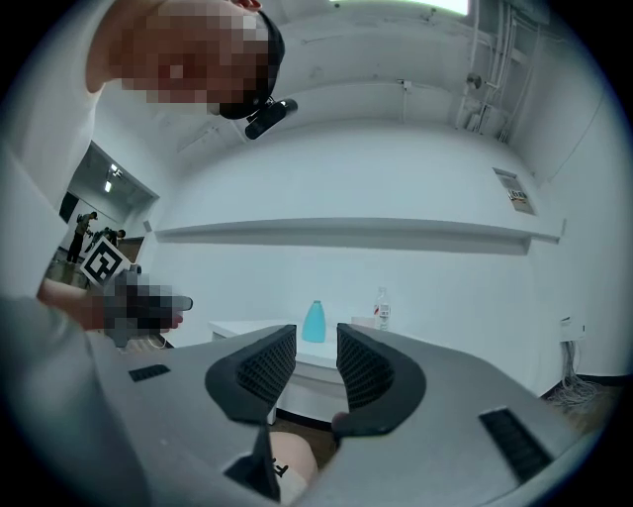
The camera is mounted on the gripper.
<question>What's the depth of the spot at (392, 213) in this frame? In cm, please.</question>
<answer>About 94.8 centimetres.</answer>
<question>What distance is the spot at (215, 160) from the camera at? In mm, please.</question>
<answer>That's 2135 millimetres.</answer>
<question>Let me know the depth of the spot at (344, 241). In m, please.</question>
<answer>1.131 metres from the camera.</answer>
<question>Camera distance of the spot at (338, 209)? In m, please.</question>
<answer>It's 1.063 metres away.</answer>
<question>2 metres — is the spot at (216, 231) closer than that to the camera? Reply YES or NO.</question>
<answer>YES</answer>
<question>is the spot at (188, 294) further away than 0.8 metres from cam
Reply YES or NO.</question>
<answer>YES</answer>
